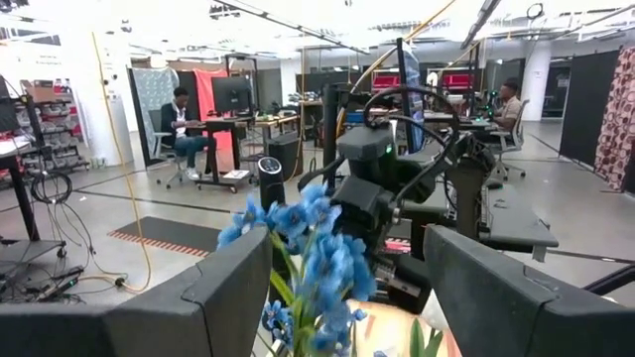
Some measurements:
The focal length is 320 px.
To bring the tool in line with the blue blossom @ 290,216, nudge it left.
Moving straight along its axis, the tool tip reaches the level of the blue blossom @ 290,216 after 12 cm.
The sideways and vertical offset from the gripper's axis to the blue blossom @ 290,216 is 3 cm left and 5 cm down.
